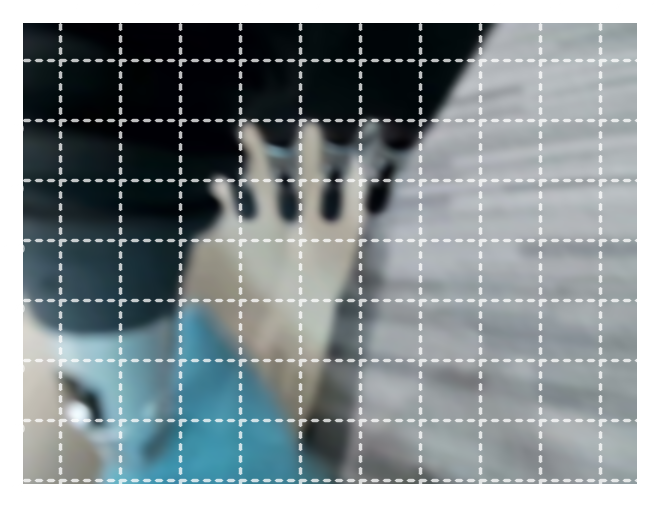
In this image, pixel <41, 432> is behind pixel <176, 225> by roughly 145 mm.
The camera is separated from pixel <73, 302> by 81 mm.
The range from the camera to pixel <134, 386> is 110 mm.
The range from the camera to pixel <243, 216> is 158 mm.
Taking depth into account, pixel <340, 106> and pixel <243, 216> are 98 mm apart.
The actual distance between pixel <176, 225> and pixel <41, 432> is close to 258 mm.
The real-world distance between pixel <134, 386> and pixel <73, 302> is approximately 44 mm.
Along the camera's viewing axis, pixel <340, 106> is 70 mm out.
